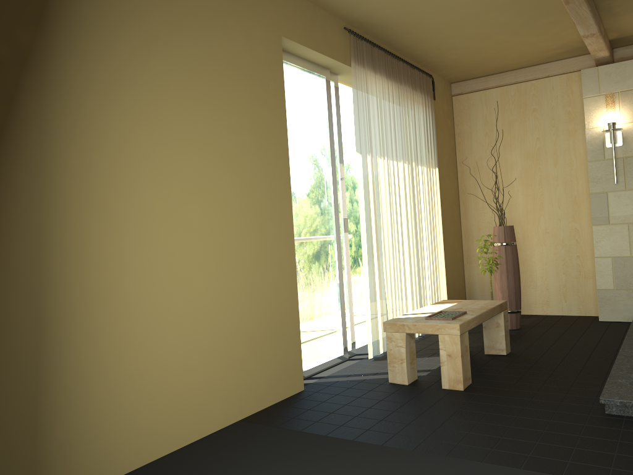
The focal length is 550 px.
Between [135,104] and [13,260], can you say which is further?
[135,104]

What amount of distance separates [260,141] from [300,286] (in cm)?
111

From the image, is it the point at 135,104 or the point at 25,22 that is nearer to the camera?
the point at 25,22

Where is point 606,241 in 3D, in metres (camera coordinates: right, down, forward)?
(2.75, 0.12, 5.21)

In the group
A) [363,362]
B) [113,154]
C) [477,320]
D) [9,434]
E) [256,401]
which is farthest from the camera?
[363,362]

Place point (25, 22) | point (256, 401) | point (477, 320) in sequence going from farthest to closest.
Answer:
1. point (477, 320)
2. point (256, 401)
3. point (25, 22)

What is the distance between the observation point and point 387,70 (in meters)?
4.83

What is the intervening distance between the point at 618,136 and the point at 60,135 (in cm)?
485

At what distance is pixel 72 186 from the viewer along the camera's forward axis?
2.28 metres

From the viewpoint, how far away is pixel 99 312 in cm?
235

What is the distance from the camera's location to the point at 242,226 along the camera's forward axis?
3151mm

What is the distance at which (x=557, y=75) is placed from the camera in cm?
573

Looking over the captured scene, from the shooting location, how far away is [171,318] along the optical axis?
2.68 meters

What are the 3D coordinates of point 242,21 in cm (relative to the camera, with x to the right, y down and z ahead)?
(-44, -124, 327)

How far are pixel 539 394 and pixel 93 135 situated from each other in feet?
8.95

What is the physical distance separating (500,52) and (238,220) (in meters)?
3.54

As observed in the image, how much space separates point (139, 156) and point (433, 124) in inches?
150

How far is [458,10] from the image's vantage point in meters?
4.24

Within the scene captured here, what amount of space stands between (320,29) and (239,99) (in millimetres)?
1170

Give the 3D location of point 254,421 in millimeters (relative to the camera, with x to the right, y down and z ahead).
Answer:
(-340, 1051, 2996)

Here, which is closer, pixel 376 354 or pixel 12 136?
pixel 12 136

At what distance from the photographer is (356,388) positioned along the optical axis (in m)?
3.51

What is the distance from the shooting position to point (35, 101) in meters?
2.17
